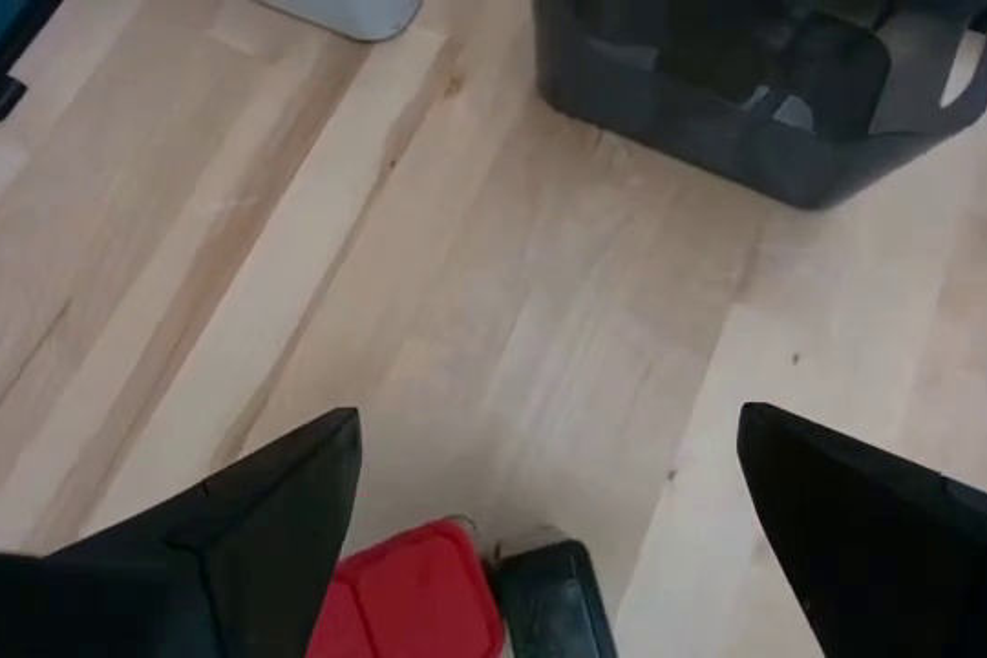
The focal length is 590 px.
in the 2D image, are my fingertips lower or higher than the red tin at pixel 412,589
higher
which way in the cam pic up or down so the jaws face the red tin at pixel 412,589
down
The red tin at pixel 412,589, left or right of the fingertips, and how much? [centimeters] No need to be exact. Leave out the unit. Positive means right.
-4
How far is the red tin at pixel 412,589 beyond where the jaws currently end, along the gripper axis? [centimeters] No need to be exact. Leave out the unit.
5
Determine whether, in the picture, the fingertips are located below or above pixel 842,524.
above
